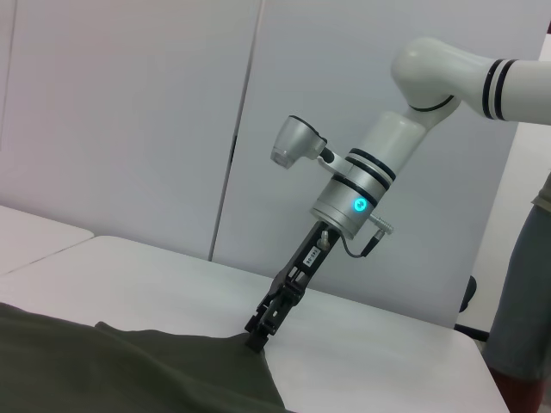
Between the surface at (x=100, y=160) and the surface at (x=45, y=371), the one lying at greater depth is the surface at (x=100, y=160).
The distance from the camera to the surface at (x=56, y=253) is 70.9 cm.
Between the surface at (x=64, y=396) and the surface at (x=178, y=234), the one lying at greater depth is the surface at (x=178, y=234).
The z-distance from the camera to the surface at (x=103, y=70) is 79.1 cm.
The distance from the surface at (x=100, y=160) to the surface at (x=64, y=396) is 47.7 cm.
From the look of it, the surface at (x=420, y=49) is 50.2 cm from the camera.
The distance separating the surface at (x=45, y=371) and the surface at (x=178, y=234) is roughly 39.8 cm.
